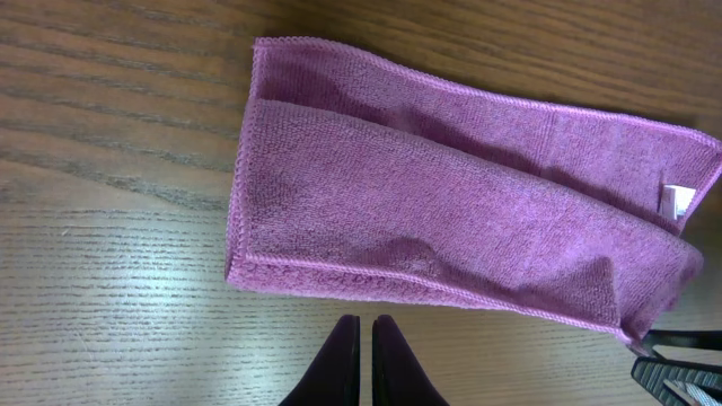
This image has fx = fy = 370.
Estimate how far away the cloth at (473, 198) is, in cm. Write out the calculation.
True span ≈ 11.8 cm
Edges: (457, 306), (490, 93)
Apparent span = √((490 - 457)² + (306 - 93)²) = 216 px
Depth = focal length · true span / apparent span = 370 · 11.8 / 216 = 20.2 cm
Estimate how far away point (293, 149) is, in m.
0.154
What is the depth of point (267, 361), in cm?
20.6
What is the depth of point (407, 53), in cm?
18.1
